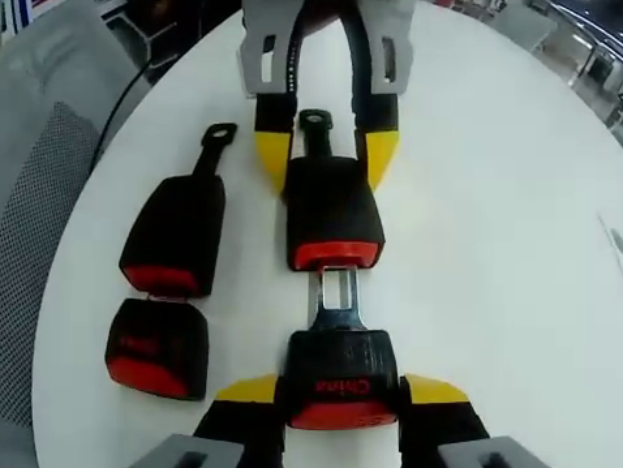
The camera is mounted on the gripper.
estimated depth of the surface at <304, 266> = 6in
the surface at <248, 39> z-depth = 5in
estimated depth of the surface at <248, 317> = 6in
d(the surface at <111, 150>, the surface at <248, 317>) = 9in
